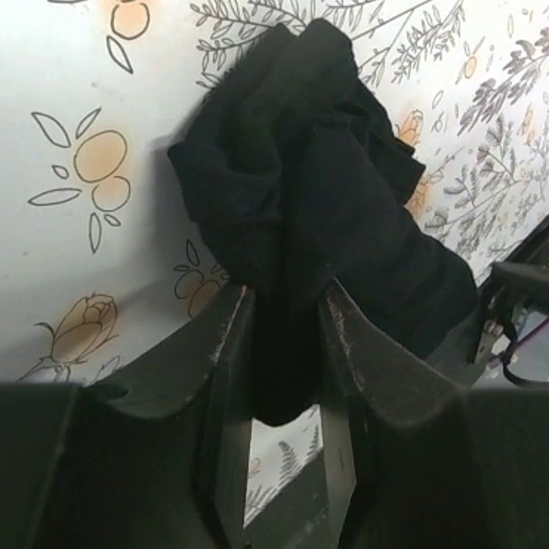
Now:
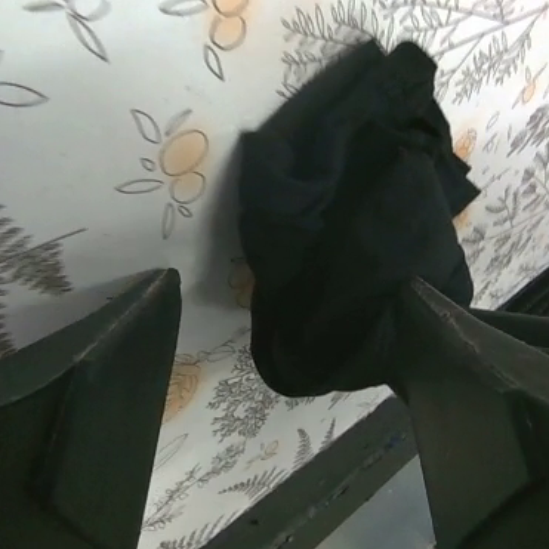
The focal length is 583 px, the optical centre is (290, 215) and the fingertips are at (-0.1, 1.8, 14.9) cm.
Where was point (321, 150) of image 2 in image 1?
[252, 142]
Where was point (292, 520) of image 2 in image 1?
[288, 539]
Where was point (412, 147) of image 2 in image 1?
[336, 131]
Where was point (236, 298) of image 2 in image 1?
[186, 308]
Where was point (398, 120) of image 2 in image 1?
[321, 105]
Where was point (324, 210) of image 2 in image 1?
[279, 203]
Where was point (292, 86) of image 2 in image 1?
[212, 75]
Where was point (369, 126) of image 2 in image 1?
[288, 113]
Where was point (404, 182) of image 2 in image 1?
[330, 169]
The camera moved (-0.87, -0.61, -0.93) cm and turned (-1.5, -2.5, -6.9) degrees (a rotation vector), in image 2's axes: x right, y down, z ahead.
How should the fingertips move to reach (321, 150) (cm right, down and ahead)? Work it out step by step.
In image 1: (252, 142)
Lens distortion: small
With the camera's turn undone = (252, 142) rotated by (1.5, 2.5, 6.9) degrees = (287, 124)
Shift in x = 287 - 321 = -34 px
Pixels from centre = 287 - 290 = -3 px
Depth = (focal length * move right - pixels from centre * move ahead) / shift = (583 * (-0.87) - (-3) * (-0.93)) / (-34) = (-507.21 - 2.79) / (-34) = -510 / (-34) = 15.0 cm
Right of the camera = (x - centre x) * depth / focal length = (321 - 290) * 15.0 / 583 = 0.8 cm
Down from the camera = (y - centre y) * depth / focal length = (150 - 215) * 15.0 / 583 = -1.7 cm
From the fingertips = (right, down, depth) - fingertips = (0.8, -1.7, 15.0) - (-0.1, 1.8, 14.9) = (0.9, -3.5, 0.1) cm
Between the fingers? no
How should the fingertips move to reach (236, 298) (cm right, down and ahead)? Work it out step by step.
In image 1: (186, 308)
Lens distortion: small
With the camera's turn undone = (186, 308) rotated by (1.5, 2.5, 6.9) degrees = (203, 280)
Shift in x = 203 - 236 = -33 px
Pixels from centre = 203 - 290 = -87 px
Depth = (focal length * move right - pixels from centre * move ahead) / shift = (583 * (-0.87) - (-87) * (-0.93)) / (-33) = (-507.21 - 80.91) / (-33) = -588.12 / (-33) = 17.8 cm
Right of the camera = (x - centre x) * depth / focal length = (236 - 290) * 17.8 / 583 = -1.6 cm
Down from the camera = (y - centre y) * depth / focal length = (298 - 215) * 17.8 / 583 = 2.5 cm
From the fingertips = (right, down, depth) - fingertips = (-1.6, 2.5, 17.8) - (-0.1, 1.8, 14.9) = (-1.5, 0.7, 2.9) cm
Between the fingers? no
